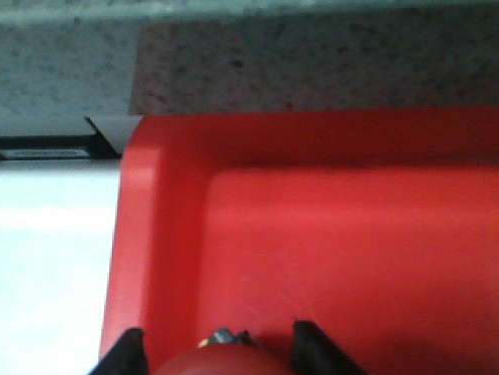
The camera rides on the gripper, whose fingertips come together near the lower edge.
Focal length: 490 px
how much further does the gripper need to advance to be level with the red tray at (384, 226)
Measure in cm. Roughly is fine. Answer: 7 cm
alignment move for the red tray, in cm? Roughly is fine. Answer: 6 cm to the right, then 1 cm up
